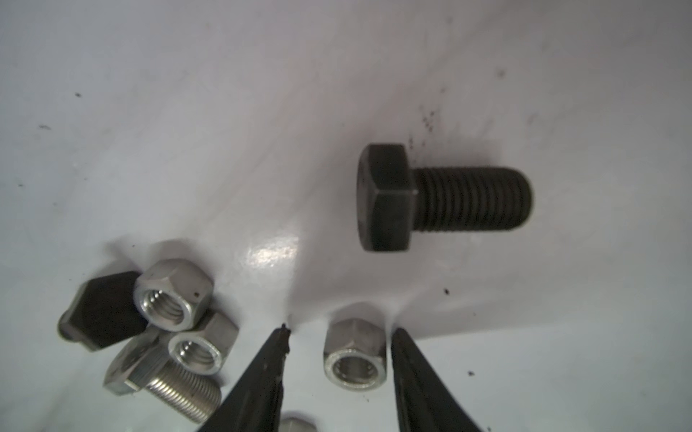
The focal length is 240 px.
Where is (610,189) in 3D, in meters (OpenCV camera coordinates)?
(0.074, -0.004, 0.066)

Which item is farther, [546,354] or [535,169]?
[546,354]

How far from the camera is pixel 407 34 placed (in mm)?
58

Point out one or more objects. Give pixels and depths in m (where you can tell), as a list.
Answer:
- silver screw (179, 396): 0.109 m
- silver nut (355, 359)

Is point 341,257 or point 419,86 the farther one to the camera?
point 341,257

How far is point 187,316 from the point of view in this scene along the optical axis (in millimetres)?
90

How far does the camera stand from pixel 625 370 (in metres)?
0.090

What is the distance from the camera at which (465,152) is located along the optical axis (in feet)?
0.219

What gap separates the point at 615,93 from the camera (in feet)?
0.187

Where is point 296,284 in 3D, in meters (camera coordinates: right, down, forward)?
(-0.016, 0.029, 0.094)

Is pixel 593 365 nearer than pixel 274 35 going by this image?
No

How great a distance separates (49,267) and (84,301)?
0.152ft

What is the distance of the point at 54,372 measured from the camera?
0.477ft

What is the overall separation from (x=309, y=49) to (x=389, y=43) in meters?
0.020

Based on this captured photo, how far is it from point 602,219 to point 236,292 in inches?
4.91

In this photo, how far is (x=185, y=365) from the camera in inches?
4.05

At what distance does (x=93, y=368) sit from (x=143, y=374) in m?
0.078

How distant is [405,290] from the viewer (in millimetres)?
88
